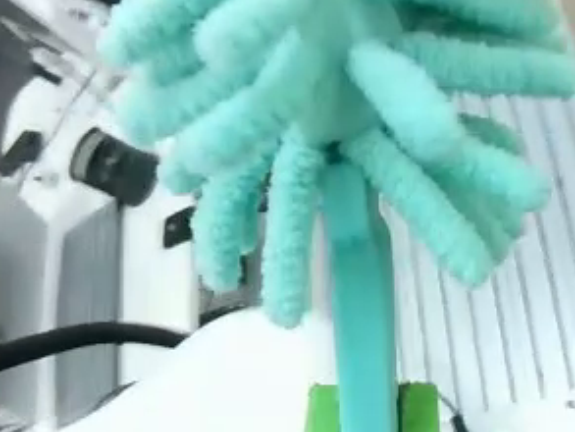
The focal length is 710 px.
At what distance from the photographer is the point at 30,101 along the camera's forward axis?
4.503 feet

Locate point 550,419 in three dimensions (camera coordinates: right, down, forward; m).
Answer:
(0.238, 0.186, 0.600)

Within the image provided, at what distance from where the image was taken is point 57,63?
126.9 centimetres

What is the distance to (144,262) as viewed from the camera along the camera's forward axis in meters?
0.917

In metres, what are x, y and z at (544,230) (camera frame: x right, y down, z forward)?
(0.248, 0.013, 0.656)

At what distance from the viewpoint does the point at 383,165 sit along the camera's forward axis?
0.100 meters

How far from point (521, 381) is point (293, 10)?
0.612 metres

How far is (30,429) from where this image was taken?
3.179 feet

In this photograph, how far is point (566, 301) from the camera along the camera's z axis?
634 mm

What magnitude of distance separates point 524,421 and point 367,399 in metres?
0.561

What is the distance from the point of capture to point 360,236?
4.24 inches

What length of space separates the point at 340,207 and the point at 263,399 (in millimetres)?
231

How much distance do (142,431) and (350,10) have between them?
263 mm

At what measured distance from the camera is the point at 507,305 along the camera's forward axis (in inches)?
26.42

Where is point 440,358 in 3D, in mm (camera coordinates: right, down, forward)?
(154, 144, 699)

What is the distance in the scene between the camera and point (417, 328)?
0.724 m

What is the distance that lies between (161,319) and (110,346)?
3.71 inches

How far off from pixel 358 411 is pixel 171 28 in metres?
0.069
